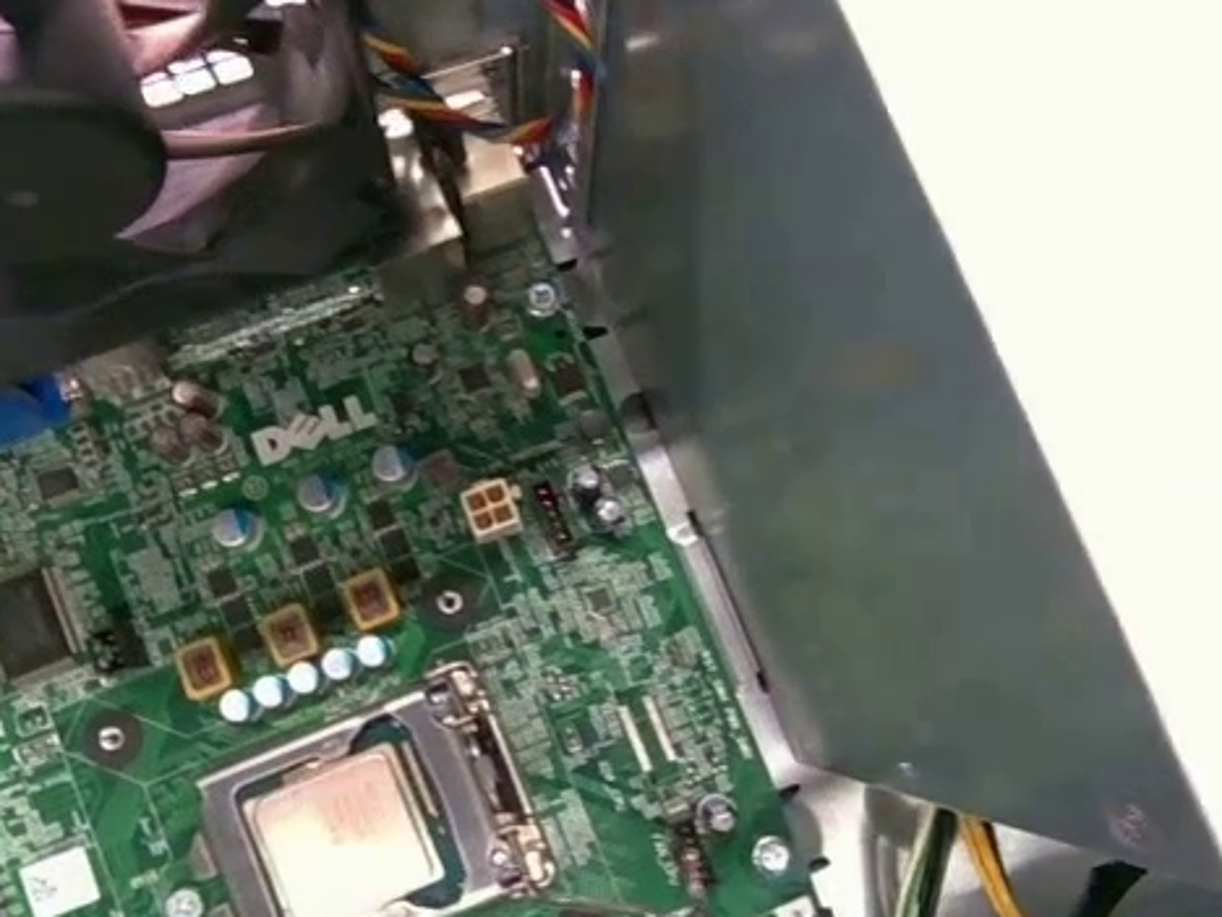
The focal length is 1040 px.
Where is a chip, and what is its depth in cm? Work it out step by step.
Location: (30, 630)
Edge pixels: (9, 577), (44, 675)
Span in the image = √((44 − 9)² + (675 − 577)²) = 104 px
Real span ≈ 2.2 cm
Depth = focal length × real span ÷ span in the image = 1040 × 2.2 ÷ 104 = 22.0 cm
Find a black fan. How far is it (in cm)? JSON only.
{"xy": [1, 220], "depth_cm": 13.1}
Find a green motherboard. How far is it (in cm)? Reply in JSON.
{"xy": [338, 748], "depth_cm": 21.1}
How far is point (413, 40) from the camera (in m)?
0.182
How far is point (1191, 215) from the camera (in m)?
0.092
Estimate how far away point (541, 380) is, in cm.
23.1
